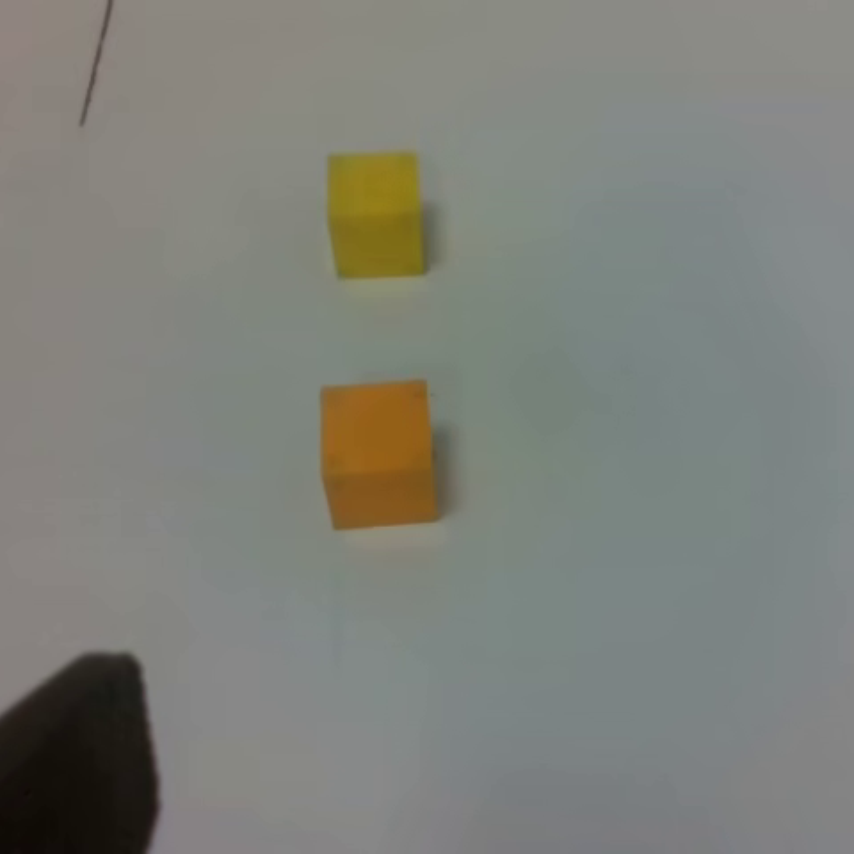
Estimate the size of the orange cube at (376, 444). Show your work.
Real size ≈ 5.2 cm
Edges: (371, 384), (383, 523)
Apparent size = √((383 − 371)² + (523 − 384)²) = 140 px
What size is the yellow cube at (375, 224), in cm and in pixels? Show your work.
Real size ≈ 5.4 cm
Edges: (372, 153), (378, 276)
Apparent size = √((378 − 372)² + (276 − 153)²) = 123 px
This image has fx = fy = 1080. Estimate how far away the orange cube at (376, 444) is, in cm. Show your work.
Depth = focal length × real size ÷ apparent size = 1080 × 5.2 ÷ 140 = 40.1 cm
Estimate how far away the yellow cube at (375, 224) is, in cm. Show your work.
Depth = focal length × real size ÷ apparent size = 1080 × 5.4 ÷ 123 = 47.4 cm
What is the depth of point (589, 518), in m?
0.420
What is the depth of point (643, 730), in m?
0.367
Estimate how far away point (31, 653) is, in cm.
38.0
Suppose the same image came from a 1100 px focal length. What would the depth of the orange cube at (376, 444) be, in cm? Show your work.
Depth = focal length × real size ÷ apparent size = 1100 × 5.2 ÷ 140 = 40.9 cm
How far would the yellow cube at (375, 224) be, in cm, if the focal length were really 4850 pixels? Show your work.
Depth = focal length × real size ÷ apparent size = 4850 × 5.4 ÷ 123 = 212.9 cm
